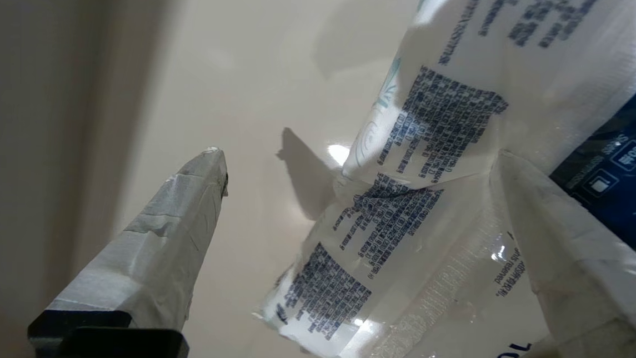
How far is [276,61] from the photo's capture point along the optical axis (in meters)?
0.142

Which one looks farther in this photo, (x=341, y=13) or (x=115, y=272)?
(x=341, y=13)

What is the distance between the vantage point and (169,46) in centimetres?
15.3

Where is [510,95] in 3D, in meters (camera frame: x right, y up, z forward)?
(0.061, 0.026, 0.112)

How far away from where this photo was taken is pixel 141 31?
15.4 centimetres

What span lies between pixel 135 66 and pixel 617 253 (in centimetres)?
18.9

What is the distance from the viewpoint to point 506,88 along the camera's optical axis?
11.2cm

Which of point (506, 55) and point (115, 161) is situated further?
point (115, 161)

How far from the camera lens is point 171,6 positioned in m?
0.144

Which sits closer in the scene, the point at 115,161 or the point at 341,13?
the point at 341,13

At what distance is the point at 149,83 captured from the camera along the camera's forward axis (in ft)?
0.544

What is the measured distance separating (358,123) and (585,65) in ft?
0.249

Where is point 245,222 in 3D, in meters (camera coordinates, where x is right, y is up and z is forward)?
(-0.038, -0.023, 0.192)

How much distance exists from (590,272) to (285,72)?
0.386 ft

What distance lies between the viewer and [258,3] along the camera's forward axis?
0.437ft

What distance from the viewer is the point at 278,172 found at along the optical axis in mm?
169

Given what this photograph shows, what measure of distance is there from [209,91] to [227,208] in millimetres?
63
